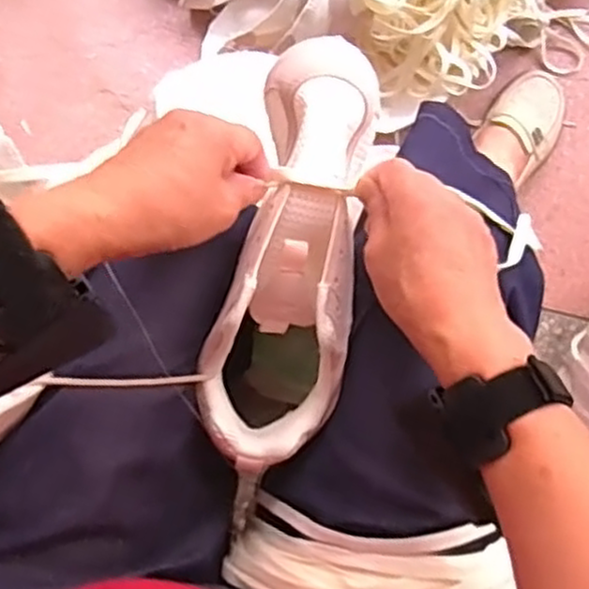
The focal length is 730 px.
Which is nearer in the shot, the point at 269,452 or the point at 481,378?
the point at 481,378

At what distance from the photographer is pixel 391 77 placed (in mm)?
823

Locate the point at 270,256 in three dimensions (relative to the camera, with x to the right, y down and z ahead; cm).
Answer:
(-1.4, -2.2, 42.2)

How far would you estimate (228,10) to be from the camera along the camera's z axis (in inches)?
34.97

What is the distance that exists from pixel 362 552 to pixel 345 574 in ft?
0.05

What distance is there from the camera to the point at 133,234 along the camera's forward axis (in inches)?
13.03

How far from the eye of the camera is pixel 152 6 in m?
0.92

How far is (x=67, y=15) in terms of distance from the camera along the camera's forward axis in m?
0.92

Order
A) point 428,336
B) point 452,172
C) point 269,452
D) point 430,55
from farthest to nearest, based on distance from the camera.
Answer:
1. point 430,55
2. point 452,172
3. point 269,452
4. point 428,336

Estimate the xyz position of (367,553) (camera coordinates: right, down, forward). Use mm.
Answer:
(40, 140, 417)

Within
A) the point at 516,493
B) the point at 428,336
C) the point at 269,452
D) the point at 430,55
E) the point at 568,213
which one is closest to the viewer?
the point at 516,493

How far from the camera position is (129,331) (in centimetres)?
42.9

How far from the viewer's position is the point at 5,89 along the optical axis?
0.90m

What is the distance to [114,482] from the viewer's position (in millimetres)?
424

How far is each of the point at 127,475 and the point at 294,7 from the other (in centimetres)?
52.6

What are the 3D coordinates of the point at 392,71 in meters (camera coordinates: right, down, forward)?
(0.113, -0.257, 0.820)

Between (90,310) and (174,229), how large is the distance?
6.0 centimetres

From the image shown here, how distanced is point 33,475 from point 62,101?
0.62 meters

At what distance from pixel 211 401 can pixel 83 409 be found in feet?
0.24

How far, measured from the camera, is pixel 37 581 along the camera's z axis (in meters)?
0.41

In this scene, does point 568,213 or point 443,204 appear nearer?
point 443,204

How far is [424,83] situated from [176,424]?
0.54 metres

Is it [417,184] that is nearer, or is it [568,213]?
[417,184]
